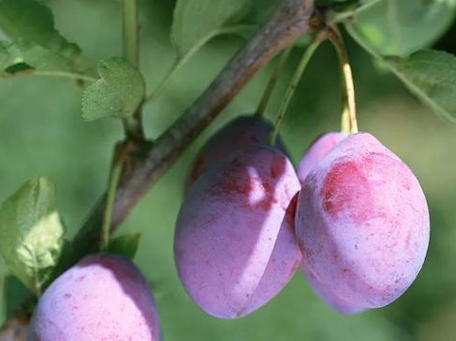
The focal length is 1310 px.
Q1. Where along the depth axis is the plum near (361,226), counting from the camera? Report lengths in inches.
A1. Roughly 13.3 in.

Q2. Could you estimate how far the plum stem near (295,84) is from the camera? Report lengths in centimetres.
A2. Roughly 38.3 cm.

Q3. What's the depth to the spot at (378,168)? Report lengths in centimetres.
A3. It's about 34.5 cm away.

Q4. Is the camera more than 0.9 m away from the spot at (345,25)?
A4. no

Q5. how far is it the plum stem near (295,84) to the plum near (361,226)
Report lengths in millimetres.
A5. About 62 mm apart.

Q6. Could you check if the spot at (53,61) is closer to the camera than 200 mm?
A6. no

